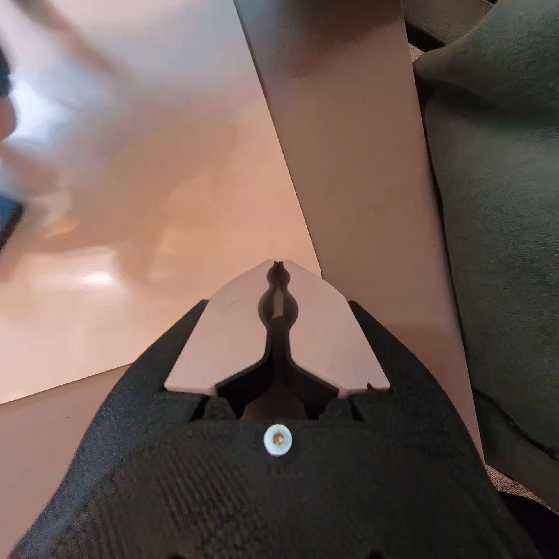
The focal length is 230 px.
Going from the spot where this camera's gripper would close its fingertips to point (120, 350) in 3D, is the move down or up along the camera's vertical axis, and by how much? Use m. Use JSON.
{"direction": "down", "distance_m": 0.049}

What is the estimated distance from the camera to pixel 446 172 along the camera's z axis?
153 millimetres

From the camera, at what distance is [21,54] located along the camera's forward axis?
0.479 feet

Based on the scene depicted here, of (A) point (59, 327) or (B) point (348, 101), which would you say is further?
(B) point (348, 101)

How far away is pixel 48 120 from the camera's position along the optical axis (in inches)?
5.62

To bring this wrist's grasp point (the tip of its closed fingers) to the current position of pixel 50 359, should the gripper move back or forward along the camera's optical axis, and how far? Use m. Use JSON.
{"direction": "back", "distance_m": 0.018}

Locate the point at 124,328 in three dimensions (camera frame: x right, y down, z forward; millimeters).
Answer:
(-88, 28, 133)

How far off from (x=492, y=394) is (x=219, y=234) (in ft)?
0.627

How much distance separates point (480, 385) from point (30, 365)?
0.260 metres

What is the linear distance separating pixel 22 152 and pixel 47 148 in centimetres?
1.4

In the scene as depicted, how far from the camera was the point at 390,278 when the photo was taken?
0.518 feet

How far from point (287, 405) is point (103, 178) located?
176 mm

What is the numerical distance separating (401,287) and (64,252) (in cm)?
20.7

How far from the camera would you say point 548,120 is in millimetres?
114

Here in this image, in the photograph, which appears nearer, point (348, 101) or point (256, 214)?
point (256, 214)

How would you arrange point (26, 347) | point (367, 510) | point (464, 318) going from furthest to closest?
point (464, 318) → point (26, 347) → point (367, 510)

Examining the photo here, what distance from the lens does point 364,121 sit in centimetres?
17.2

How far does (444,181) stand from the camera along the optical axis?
15.4 centimetres

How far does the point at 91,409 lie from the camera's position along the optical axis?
0.126 meters

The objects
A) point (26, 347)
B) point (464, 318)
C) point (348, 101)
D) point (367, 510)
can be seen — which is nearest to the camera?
point (367, 510)

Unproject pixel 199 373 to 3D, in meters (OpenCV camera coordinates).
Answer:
(-0.023, 0.027, 0.068)

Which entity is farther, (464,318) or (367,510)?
(464,318)

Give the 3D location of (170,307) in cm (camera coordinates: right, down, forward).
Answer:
(-6.4, 1.6, 13.8)

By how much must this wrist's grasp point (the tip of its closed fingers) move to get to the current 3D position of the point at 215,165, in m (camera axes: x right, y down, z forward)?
(-0.041, -0.065, 0.008)

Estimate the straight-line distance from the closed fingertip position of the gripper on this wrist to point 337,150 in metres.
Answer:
0.094

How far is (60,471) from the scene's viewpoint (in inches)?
4.72

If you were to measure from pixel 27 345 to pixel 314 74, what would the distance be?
0.817 feet
